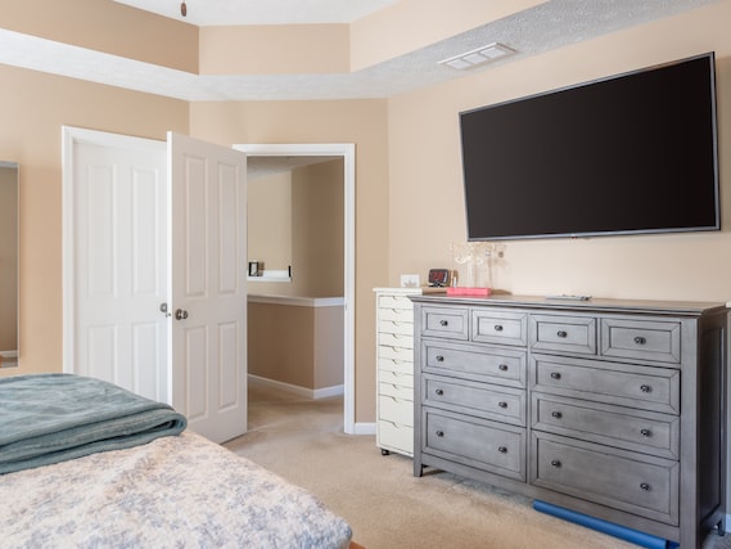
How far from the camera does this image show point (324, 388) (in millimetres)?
5499

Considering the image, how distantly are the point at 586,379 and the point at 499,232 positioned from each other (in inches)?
44.1

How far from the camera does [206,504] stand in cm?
118

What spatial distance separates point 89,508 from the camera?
113 centimetres

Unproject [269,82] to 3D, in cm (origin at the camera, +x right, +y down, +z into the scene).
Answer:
(-66, -131, 384)

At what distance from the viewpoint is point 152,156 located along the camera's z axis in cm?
403

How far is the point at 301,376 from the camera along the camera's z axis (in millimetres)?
5587

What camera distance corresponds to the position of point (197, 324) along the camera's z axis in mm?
3764

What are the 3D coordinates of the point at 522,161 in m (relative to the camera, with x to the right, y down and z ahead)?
(0.90, -0.65, 3.27)

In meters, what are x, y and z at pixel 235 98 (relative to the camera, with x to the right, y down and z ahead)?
(-0.96, -1.31, 4.17)

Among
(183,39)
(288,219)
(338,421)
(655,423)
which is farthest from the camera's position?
(288,219)

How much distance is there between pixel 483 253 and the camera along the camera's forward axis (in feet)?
12.0

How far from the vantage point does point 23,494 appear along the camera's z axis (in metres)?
1.20

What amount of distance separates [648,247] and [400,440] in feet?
6.01

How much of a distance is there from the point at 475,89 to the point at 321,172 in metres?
2.77

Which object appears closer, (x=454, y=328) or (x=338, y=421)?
(x=454, y=328)

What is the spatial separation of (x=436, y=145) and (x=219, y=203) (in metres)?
1.57

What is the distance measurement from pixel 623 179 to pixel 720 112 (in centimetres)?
49

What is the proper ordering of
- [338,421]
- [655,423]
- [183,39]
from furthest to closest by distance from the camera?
1. [338,421]
2. [183,39]
3. [655,423]

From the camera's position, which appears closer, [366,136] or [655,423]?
[655,423]

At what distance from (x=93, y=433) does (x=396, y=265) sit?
294 centimetres

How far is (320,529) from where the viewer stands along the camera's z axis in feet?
3.85
